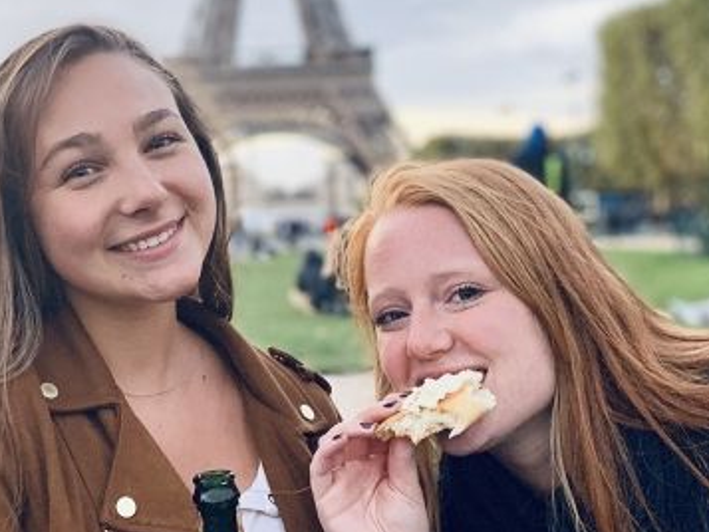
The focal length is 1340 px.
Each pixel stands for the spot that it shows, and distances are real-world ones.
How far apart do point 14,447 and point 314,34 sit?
37964 mm

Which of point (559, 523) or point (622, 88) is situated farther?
point (622, 88)

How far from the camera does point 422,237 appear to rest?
253 cm

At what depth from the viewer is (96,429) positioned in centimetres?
247

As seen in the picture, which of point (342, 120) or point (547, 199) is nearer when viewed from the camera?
point (547, 199)

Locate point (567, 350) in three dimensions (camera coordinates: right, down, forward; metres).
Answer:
(0.37, 0.15, 2.53)

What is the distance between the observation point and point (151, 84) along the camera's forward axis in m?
2.62

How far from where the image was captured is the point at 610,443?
252cm

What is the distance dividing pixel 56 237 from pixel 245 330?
2.34 ft

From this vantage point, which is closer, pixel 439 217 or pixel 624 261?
pixel 439 217

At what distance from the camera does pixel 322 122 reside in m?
34.9

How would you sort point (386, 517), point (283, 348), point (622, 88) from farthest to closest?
point (622, 88), point (283, 348), point (386, 517)

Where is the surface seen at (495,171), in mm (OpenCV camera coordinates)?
(264, -181, 2618)

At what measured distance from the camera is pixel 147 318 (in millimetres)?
2659

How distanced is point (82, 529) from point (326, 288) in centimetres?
272

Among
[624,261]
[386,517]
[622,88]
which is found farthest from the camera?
[622,88]

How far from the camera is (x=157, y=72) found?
2708mm

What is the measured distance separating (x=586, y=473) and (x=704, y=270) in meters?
21.0

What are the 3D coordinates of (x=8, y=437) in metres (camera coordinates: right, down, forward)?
(-0.60, 0.30, 2.32)

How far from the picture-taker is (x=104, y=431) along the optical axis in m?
2.48

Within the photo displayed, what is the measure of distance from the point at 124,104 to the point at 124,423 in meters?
0.60

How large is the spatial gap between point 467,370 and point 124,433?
2.06 feet

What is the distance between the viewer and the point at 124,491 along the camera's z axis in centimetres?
238
